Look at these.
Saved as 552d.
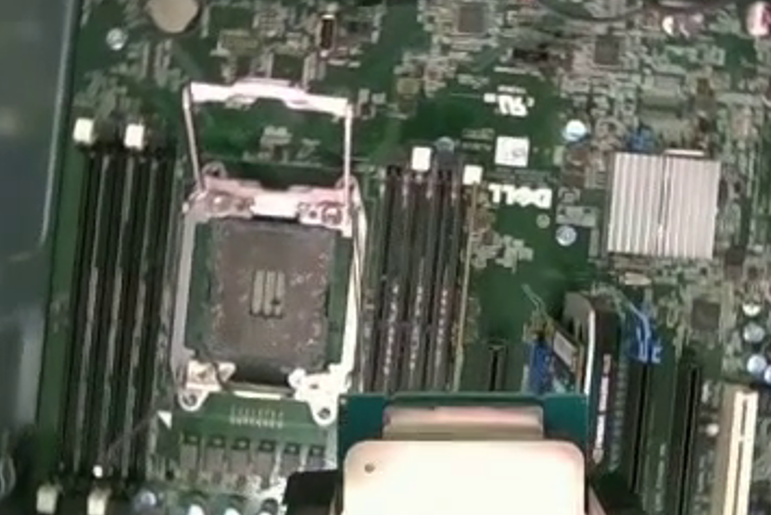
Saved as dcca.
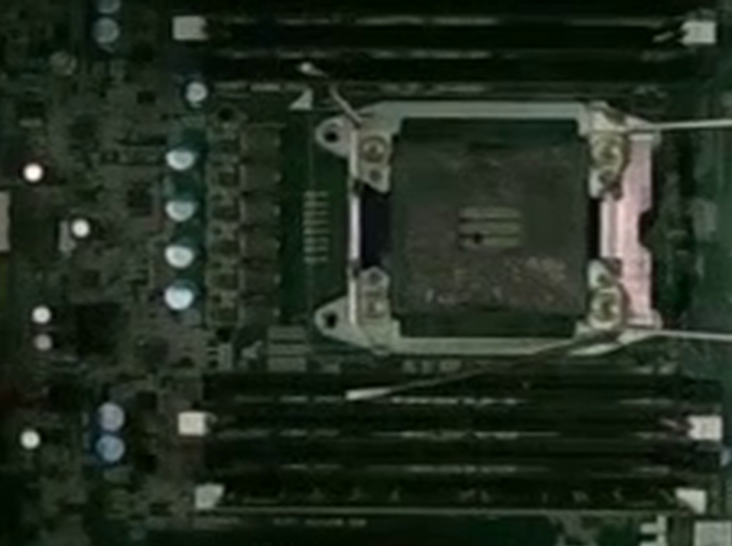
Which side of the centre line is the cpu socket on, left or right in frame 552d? left
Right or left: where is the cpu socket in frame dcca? right
